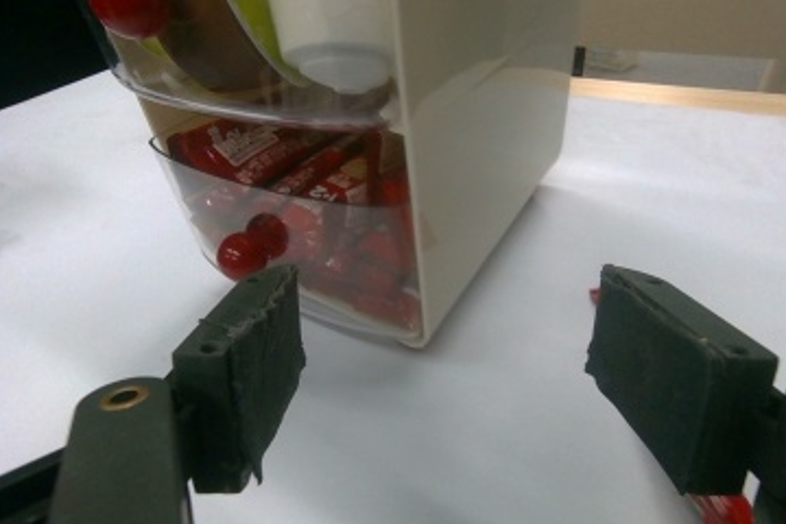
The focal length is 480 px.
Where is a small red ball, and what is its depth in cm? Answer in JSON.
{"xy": [241, 256], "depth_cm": 16.2}
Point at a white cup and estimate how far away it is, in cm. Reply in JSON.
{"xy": [335, 31], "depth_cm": 11.4}
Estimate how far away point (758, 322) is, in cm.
19.3
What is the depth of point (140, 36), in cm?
11.5
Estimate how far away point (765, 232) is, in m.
0.233
